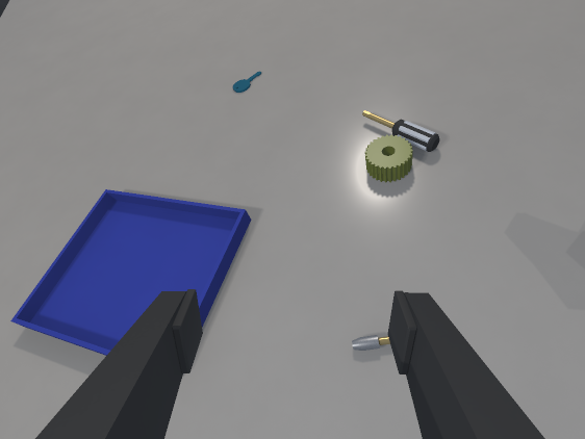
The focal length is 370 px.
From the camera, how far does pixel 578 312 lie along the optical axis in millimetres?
279

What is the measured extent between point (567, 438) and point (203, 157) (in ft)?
1.481

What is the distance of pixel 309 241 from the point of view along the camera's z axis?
37.5cm

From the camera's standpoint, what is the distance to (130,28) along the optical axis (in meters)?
0.777

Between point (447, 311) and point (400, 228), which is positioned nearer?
point (447, 311)

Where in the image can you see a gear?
(388,164)

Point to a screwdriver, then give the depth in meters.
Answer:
(409, 132), 0.402 meters

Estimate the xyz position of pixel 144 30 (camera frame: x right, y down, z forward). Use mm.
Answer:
(-294, -375, 756)

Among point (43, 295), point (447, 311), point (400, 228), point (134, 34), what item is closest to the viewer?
point (447, 311)

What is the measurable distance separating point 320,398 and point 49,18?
107.5 cm

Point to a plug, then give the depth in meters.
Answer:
[370, 342], 0.293 meters

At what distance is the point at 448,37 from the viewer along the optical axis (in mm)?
514

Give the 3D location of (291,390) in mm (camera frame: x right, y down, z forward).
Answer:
(0, 139, 297)

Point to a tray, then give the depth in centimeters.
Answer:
(132, 266), 40.7 centimeters

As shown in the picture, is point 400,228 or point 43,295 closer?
point 400,228

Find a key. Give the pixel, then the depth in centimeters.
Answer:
(245, 83), 56.0 centimeters

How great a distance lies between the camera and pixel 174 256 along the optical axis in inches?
15.82

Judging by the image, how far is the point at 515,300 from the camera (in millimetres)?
295

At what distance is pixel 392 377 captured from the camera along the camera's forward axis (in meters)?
0.284

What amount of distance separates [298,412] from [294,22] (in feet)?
1.963

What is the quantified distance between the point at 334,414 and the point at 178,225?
26.2cm

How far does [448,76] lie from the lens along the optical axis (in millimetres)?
469
